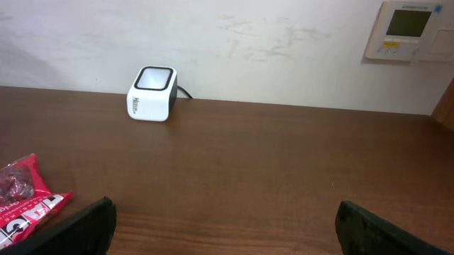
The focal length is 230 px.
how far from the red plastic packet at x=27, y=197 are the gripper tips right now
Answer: 303 millimetres
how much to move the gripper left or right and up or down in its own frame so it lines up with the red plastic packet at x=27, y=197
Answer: left 240 millimetres, down 121 millimetres
